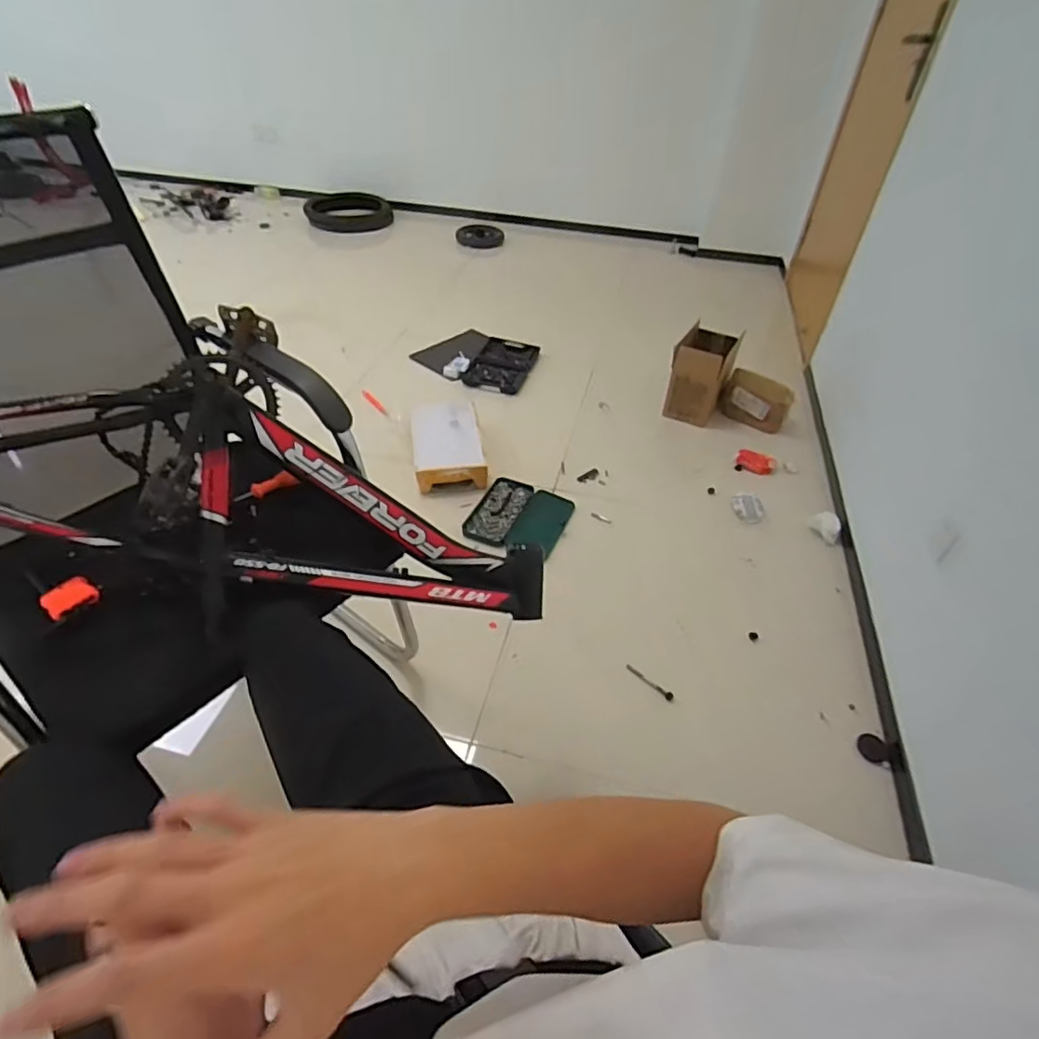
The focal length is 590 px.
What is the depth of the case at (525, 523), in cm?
161.7
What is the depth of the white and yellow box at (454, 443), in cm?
177.2
